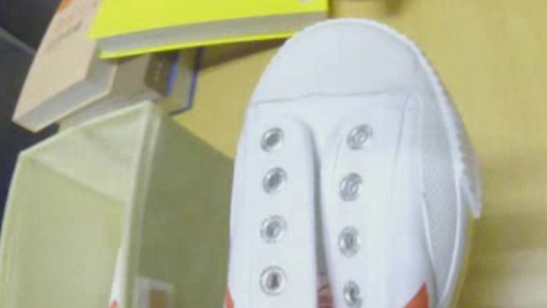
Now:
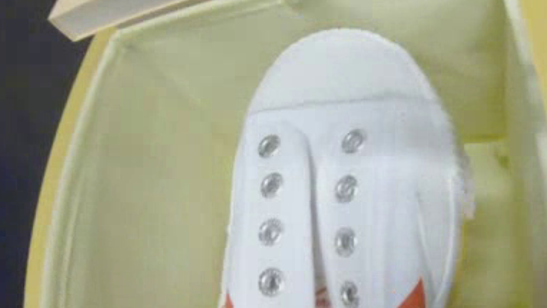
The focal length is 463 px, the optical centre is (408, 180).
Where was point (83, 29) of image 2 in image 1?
[39, 122]
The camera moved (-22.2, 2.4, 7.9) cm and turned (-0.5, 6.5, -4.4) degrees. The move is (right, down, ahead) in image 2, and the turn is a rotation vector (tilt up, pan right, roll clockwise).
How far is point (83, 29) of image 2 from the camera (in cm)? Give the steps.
Same point in image 1: (39, 122)
Lens distortion: too large to triangulate
Depth ≈ 29.5 cm
